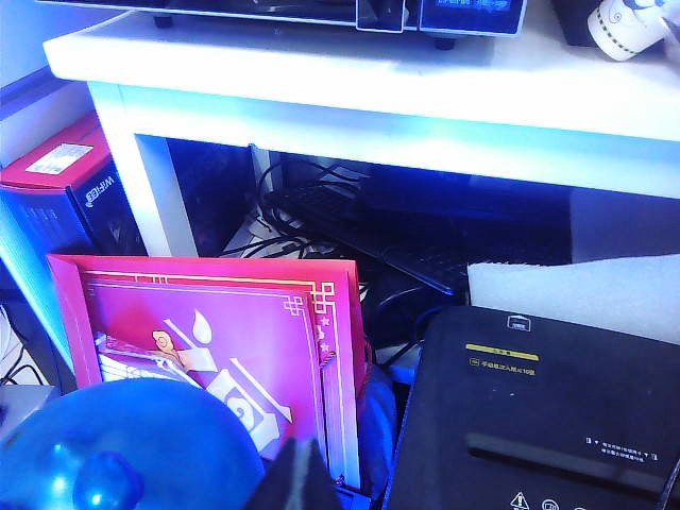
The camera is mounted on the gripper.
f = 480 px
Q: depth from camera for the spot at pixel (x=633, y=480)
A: 38.6 cm
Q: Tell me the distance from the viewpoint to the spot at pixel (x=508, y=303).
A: 53.3 cm
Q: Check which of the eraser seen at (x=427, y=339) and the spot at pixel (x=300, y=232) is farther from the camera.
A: no eraser in this image
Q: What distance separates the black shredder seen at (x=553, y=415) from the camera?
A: 42.9 cm
